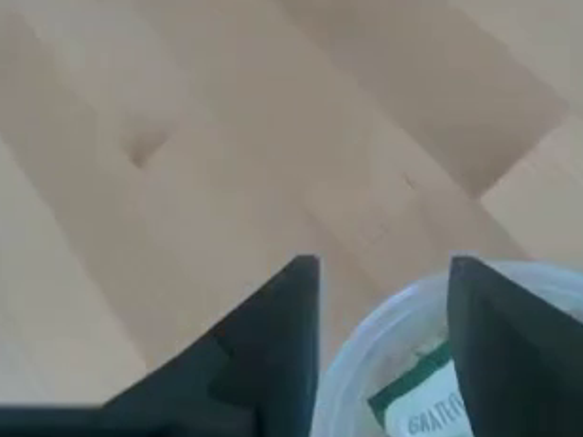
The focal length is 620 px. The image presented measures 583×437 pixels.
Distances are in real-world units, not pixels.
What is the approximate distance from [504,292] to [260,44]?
201 millimetres

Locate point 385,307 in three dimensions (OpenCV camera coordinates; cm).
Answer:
(2.6, 2.4, 16.9)

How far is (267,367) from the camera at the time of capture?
0.067 meters

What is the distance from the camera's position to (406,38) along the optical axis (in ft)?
0.772

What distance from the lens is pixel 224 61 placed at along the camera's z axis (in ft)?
0.885

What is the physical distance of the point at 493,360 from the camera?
8.5 centimetres

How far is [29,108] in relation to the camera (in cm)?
31.3

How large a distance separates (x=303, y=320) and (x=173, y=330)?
0.183 meters

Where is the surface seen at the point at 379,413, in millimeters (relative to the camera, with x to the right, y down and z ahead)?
(25, 54, 173)

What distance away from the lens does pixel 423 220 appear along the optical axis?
0.724 ft

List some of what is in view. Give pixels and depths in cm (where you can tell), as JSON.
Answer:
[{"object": "clear cup", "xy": [354, 407]}, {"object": "sachet", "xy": [432, 432], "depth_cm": 16.5}]

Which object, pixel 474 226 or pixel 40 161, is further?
pixel 40 161

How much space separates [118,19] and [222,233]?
0.411 ft

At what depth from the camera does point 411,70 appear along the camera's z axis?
0.762 ft

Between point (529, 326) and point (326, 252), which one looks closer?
point (529, 326)

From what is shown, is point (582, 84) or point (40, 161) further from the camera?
point (40, 161)

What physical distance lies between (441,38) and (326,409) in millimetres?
142

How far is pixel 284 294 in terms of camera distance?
0.288ft
